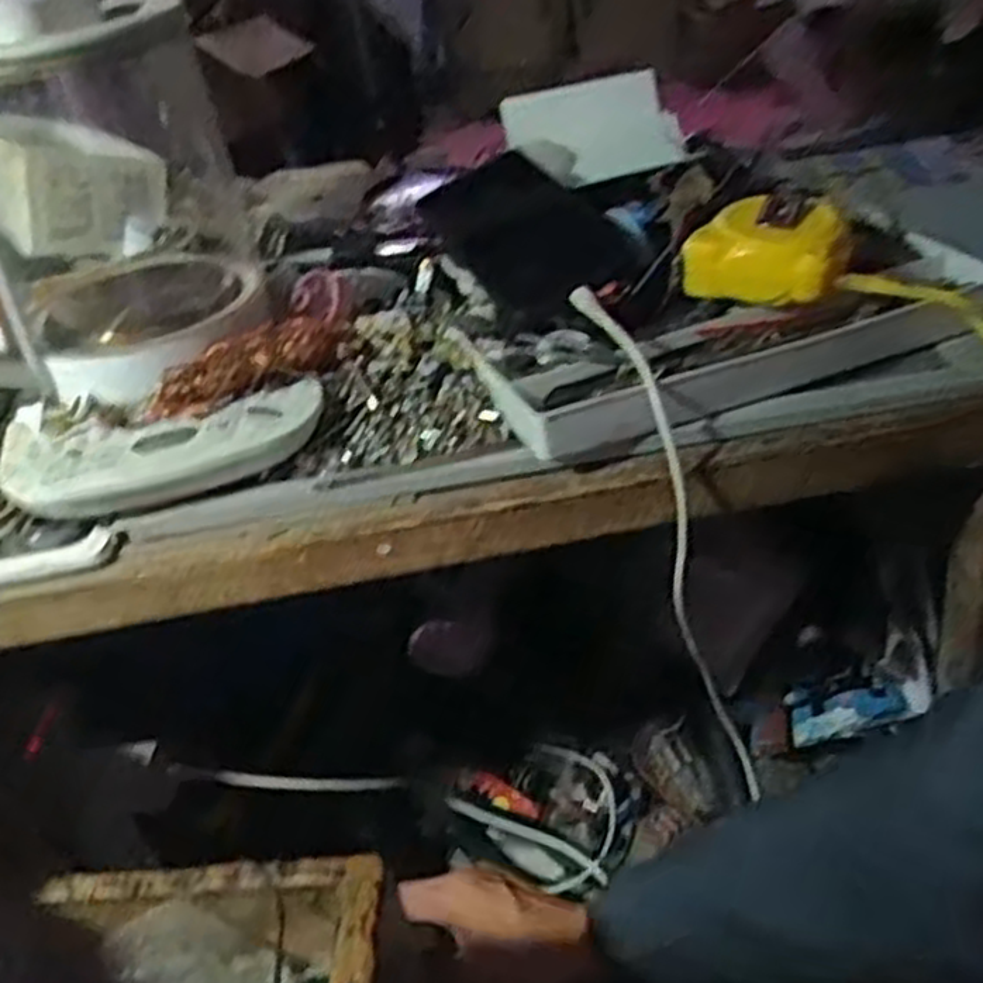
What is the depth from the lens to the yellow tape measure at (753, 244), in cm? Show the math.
Edges: (682, 246), (848, 255)
Physical size across the line of sight ≈ 9.1 cm
Size in pixels = √((848 − 682)² + (255 − 246)²) = 166 px
Focal length ≈ 1050 px
Depth = focal length × physical size / size in pixels = 1050 × 9.1 / 166 = 57.6 cm
